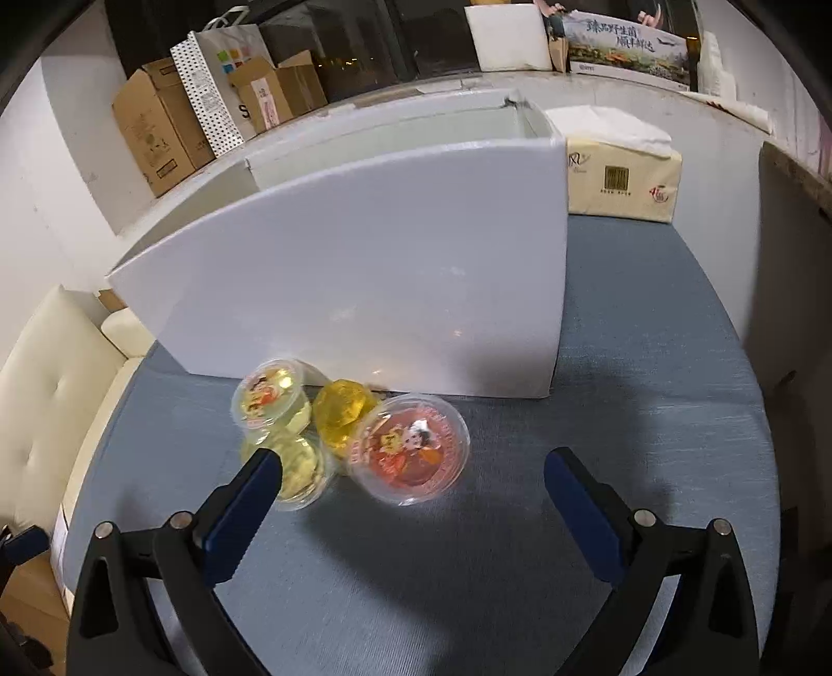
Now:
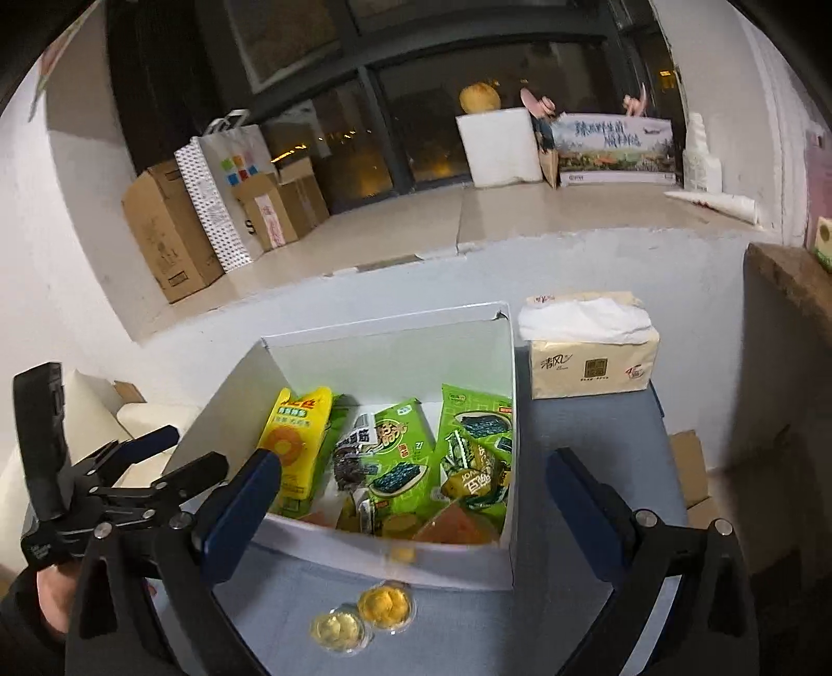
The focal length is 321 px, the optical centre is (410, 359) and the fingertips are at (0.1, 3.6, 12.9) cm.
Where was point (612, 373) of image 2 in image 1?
[634, 188]
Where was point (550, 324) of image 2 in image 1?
[562, 123]
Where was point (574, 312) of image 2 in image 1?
[587, 114]
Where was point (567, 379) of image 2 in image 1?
[586, 188]
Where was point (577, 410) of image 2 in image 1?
[598, 226]
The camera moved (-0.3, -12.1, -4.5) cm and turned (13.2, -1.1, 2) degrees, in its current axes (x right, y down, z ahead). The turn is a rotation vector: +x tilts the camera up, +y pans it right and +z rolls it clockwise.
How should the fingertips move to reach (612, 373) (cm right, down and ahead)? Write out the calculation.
Match in image 1: (634, 188)
Lens distortion: too large to triangulate
Estimated depth: about 27.1 cm
Right of the camera: about 19.9 cm
Down from the camera: about 1.3 cm
Offset = (right, down, depth) - fingertips = (19.9, 1.3, 27.1) - (0.1, 3.6, 12.9) = (19.8, -2.3, 14.2) cm
Would closing now pinch that exact spot? no
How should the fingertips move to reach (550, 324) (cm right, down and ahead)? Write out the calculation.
Match in image 1: (562, 123)
Lens distortion: too large to triangulate
Estimated depth: about 27.1 cm
Right of the camera: about 12.8 cm
Down from the camera: about -3.2 cm
Offset = (right, down, depth) - fingertips = (12.8, -3.2, 27.1) - (0.1, 3.6, 12.9) = (12.7, -6.8, 14.2) cm
Would closing now pinch that exact spot? no
